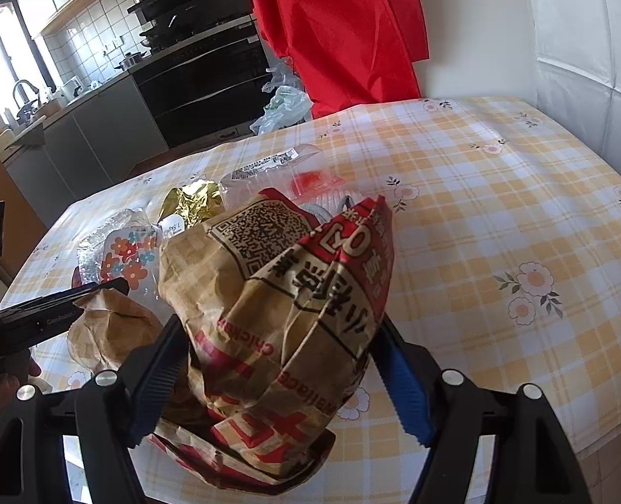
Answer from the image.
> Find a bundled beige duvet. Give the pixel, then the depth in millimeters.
Not in view
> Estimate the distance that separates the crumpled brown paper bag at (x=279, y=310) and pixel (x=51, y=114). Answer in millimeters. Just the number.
2490
